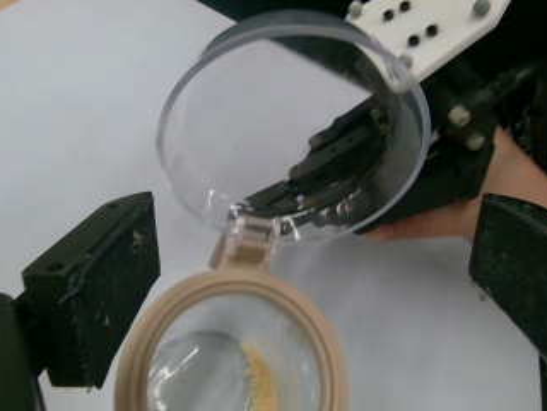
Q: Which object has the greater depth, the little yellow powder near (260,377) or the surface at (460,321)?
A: the surface at (460,321)
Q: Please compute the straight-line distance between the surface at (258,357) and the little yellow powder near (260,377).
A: around 11mm
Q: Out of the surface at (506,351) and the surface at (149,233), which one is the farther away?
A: the surface at (506,351)
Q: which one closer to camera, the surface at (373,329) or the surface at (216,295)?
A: the surface at (216,295)
